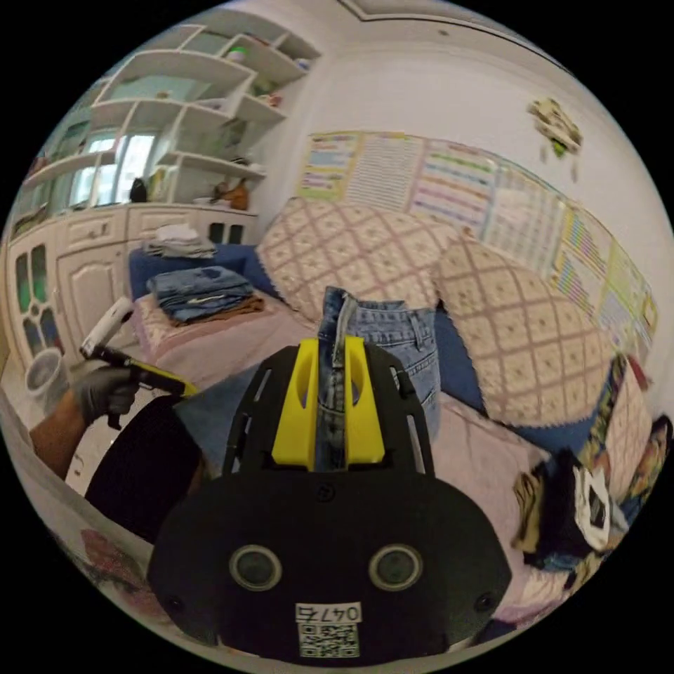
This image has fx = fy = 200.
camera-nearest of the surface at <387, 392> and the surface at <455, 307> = surface at <387, 392>
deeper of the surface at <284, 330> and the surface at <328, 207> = surface at <328, 207>
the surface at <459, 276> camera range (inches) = 27.7
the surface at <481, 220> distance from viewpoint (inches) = 32.9
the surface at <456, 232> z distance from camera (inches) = 29.5
